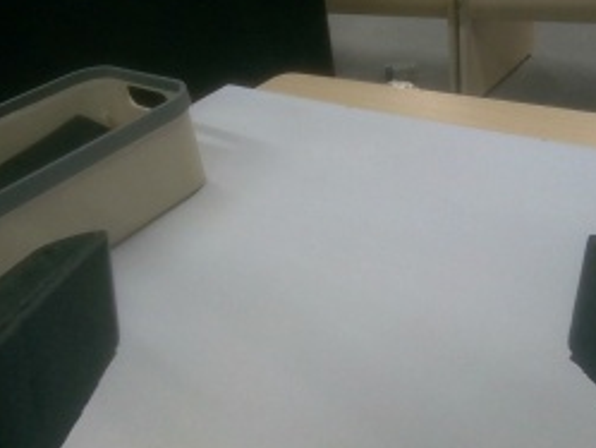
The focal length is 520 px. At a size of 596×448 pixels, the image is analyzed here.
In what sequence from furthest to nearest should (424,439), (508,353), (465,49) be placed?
(465,49)
(508,353)
(424,439)

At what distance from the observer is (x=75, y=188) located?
37.3 centimetres

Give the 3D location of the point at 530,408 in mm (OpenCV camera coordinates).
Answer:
(109, 87, 246)

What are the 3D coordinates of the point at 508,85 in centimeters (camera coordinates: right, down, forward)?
(81.8, -54.0, 201.7)

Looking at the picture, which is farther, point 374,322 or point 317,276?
point 317,276

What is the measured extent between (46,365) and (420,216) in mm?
333

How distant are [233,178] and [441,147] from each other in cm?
18.6

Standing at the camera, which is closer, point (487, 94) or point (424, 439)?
point (424, 439)

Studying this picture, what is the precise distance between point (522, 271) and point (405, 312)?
0.253ft

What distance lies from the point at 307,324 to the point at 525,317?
0.124 metres

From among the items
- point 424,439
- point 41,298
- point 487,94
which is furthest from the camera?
point 487,94

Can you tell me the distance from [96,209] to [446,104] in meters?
0.371

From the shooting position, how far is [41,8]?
1.080 metres

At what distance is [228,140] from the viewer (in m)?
0.540

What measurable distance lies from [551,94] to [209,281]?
74.05 inches

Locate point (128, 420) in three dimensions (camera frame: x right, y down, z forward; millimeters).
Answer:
(-93, 107, 284)

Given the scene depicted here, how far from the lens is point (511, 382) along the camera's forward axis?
0.259 meters

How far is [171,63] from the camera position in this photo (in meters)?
1.286

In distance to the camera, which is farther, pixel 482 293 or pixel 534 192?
pixel 534 192

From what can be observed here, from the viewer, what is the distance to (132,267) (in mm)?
396

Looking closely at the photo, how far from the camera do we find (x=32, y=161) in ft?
1.611

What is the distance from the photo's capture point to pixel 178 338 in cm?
32.7

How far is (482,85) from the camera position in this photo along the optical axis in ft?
6.463
